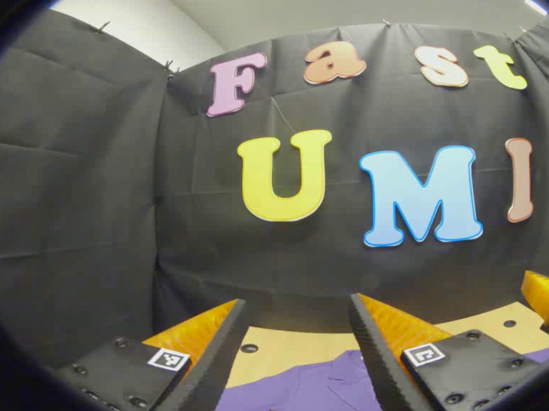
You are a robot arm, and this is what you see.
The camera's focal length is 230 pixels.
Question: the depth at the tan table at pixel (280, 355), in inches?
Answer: That's 22.9 inches.

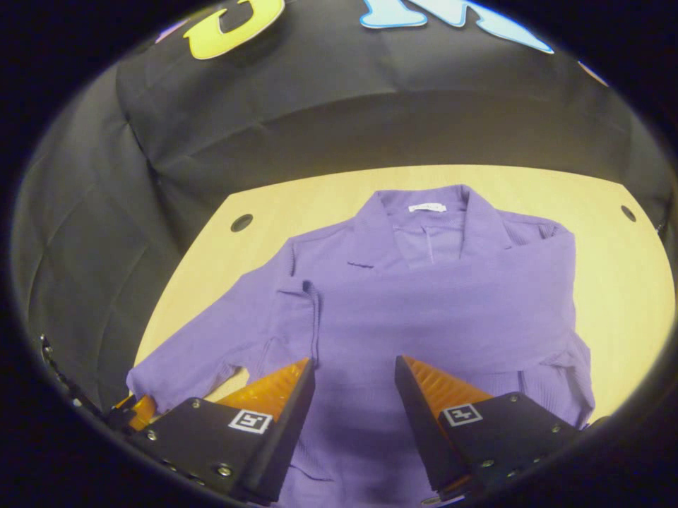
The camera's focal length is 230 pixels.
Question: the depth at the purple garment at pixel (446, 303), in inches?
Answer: That's 7.9 inches.

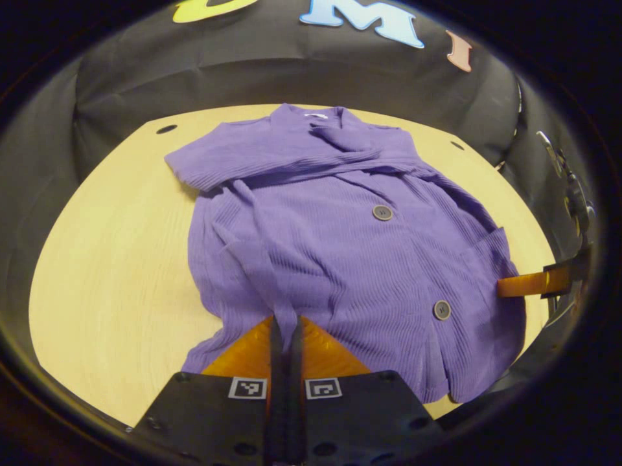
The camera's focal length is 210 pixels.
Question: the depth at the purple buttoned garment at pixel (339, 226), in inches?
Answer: That's 8.7 inches.

